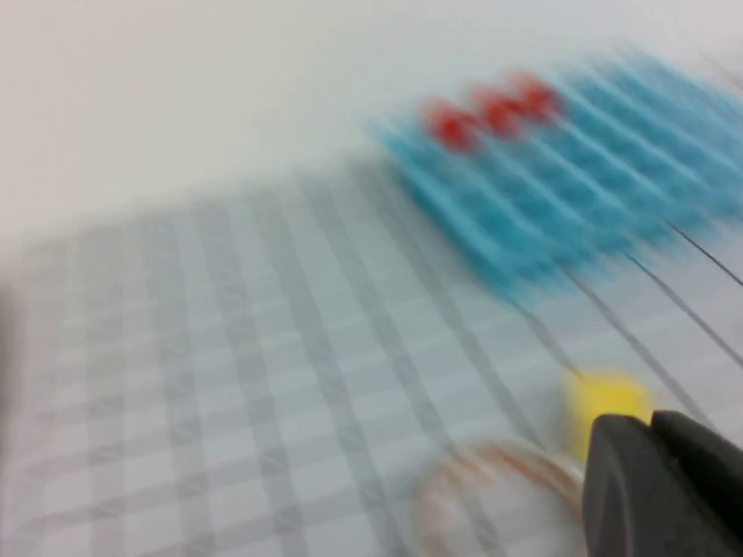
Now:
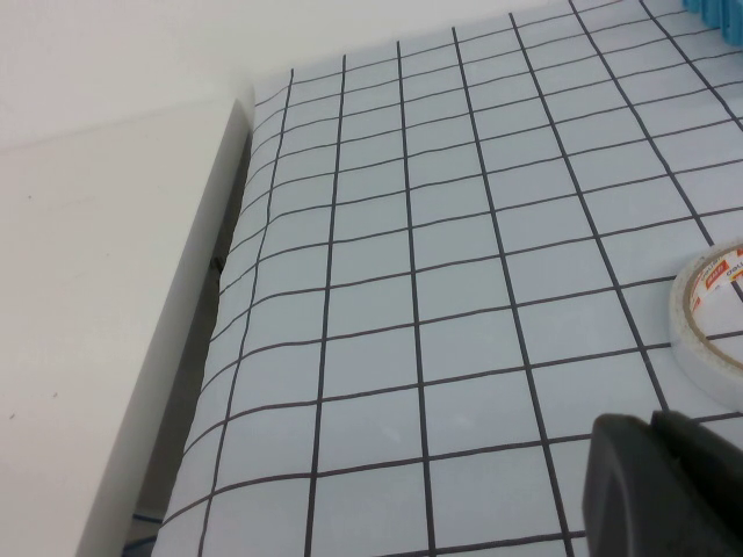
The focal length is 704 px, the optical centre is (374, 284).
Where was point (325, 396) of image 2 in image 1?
out of view
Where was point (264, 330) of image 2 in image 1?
out of view
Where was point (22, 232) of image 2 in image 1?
out of view
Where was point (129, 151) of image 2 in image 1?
out of view
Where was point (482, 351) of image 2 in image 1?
out of view
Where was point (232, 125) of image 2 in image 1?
out of view
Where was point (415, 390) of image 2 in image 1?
out of view
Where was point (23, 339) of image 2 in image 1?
out of view
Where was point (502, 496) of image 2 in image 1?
out of view
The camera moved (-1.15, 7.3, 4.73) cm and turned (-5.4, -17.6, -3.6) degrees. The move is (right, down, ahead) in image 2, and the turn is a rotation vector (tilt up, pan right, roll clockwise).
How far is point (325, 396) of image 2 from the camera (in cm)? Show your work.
Match in image 1: out of view, so can't triangulate
Depth by eye ~ 32.0 cm
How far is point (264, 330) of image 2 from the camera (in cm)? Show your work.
Match in image 1: out of view, so can't triangulate
Depth by eye ~ 36.5 cm
